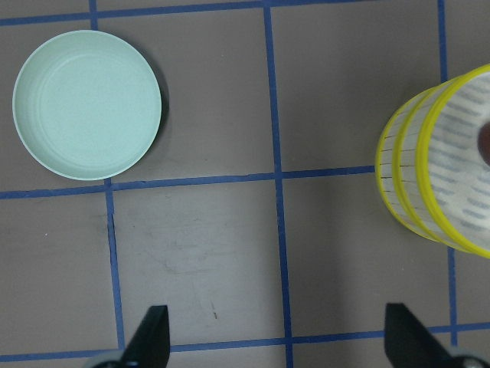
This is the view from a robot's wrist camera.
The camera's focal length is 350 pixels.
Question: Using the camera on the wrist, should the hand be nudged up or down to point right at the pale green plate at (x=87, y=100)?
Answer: Needs to go up.

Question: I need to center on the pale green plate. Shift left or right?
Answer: That's left.

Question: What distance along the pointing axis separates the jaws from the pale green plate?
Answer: That'd be 34.9 centimetres.

